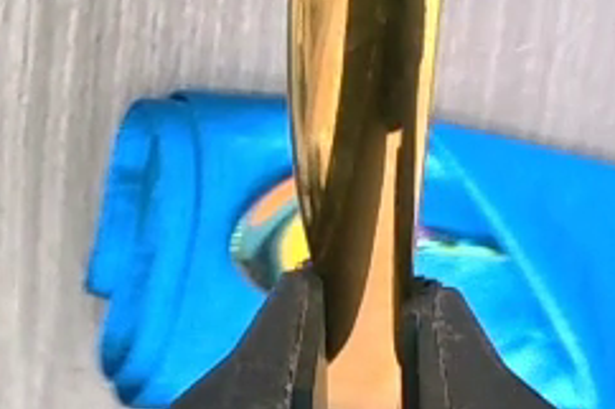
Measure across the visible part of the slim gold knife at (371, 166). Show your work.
True span ≈ 1.6 cm
Opposite edges: (296, 161), (420, 170)
Span in pixels = sqrt((420 - 296)^2 + (170 - 161)^2) = 124 px
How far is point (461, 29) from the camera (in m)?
0.314
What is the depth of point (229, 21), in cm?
28.1
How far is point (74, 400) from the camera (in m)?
0.285
